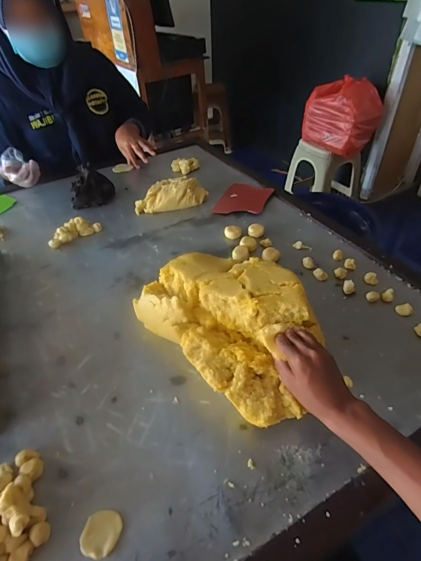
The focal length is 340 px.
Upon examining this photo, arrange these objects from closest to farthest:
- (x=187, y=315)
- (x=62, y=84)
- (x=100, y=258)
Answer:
(x=187, y=315) < (x=100, y=258) < (x=62, y=84)

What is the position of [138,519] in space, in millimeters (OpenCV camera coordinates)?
(-88, 292, 414)

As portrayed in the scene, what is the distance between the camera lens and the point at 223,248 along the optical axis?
0.816 meters

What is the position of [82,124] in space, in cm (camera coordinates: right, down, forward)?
(-42.2, -51.3, 111.5)

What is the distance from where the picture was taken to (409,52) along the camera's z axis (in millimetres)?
1649

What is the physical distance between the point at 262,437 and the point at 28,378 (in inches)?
15.48

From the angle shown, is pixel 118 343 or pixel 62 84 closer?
pixel 118 343

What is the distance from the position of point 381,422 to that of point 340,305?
280 millimetres

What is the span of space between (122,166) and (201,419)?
0.898 meters

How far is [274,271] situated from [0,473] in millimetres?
487

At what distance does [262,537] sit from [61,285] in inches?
22.92

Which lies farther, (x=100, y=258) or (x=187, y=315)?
(x=100, y=258)

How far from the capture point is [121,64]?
6.295 feet

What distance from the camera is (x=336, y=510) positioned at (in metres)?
0.404

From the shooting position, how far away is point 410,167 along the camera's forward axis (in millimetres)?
2220

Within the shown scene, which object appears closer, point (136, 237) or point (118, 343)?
point (118, 343)

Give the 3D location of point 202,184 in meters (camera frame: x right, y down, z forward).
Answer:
(-0.024, -0.294, 1.036)

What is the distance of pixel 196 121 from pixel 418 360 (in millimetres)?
2122

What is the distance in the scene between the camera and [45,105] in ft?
3.458

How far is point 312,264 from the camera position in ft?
2.395

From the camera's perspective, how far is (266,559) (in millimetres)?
371

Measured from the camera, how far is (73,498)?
435 millimetres

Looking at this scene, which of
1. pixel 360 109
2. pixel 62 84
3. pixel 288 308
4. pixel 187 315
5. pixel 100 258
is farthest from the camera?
pixel 360 109
